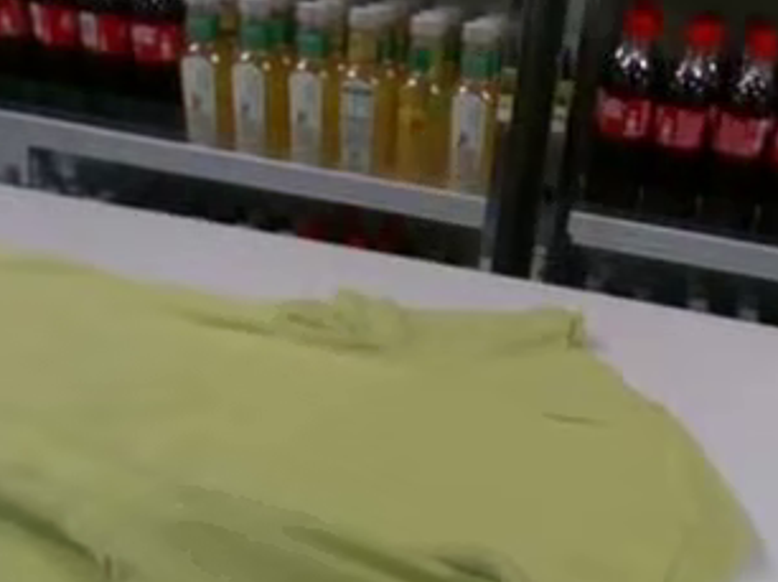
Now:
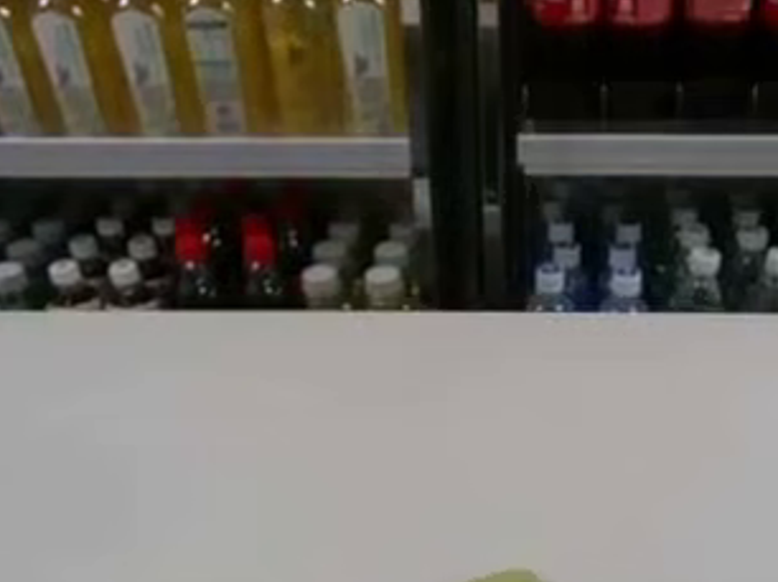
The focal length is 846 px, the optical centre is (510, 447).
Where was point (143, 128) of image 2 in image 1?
[292, 156]
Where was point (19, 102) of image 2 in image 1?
[207, 122]
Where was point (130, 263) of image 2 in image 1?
hidden
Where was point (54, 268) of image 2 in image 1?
hidden
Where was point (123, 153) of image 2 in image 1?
[272, 171]
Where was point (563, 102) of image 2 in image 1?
[609, 194]
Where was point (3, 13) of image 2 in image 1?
[214, 59]
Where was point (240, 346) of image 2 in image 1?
[347, 265]
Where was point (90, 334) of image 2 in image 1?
[259, 243]
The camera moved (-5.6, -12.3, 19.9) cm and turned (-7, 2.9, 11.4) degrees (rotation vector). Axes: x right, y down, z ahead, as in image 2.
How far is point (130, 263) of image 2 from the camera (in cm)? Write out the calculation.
Same point in image 1: hidden, so can't triangulate
Depth ≈ 92.1 cm
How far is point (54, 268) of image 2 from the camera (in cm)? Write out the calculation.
Same point in image 1: hidden, so can't triangulate
Depth ≈ 91.6 cm
